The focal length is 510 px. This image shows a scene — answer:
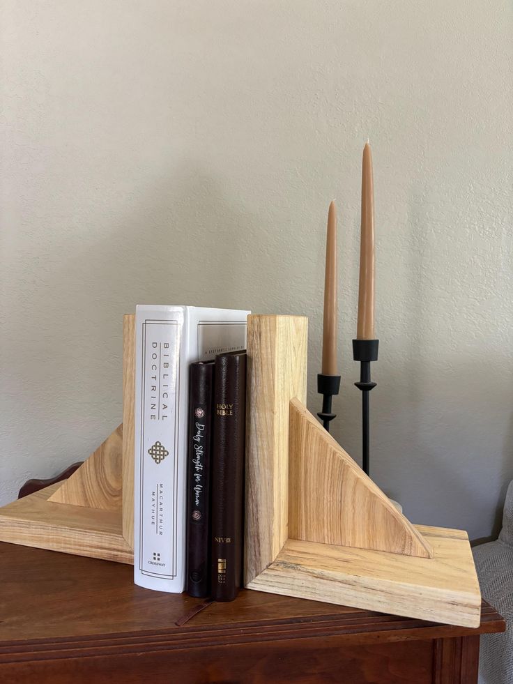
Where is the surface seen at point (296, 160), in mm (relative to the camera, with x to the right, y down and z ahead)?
(70, -316, 896)

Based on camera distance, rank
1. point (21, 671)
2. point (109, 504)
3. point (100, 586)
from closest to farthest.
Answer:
1. point (21, 671)
2. point (100, 586)
3. point (109, 504)

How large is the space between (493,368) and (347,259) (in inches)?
12.6

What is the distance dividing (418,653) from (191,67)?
91cm

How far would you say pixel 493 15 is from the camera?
0.87 meters

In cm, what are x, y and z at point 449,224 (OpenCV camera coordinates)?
(33, -20, 88)

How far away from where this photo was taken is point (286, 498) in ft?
1.80

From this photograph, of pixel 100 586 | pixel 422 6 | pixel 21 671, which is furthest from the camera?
pixel 422 6

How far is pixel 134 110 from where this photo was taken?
899 mm

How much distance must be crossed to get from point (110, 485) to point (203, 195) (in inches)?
20.4

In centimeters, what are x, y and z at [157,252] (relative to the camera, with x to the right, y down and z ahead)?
(-18, -16, 91)

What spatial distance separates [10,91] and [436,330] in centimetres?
85

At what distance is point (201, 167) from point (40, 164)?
283 millimetres

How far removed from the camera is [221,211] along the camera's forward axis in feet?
2.98

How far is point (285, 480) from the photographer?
1.78 feet

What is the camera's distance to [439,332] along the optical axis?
895 millimetres

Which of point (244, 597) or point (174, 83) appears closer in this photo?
point (244, 597)

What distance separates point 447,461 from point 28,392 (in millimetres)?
758

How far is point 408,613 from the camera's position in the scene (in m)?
0.46

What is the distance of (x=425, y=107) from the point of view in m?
0.88

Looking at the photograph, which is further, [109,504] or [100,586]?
[109,504]

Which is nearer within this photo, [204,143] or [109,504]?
[109,504]

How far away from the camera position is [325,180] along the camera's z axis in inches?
35.2
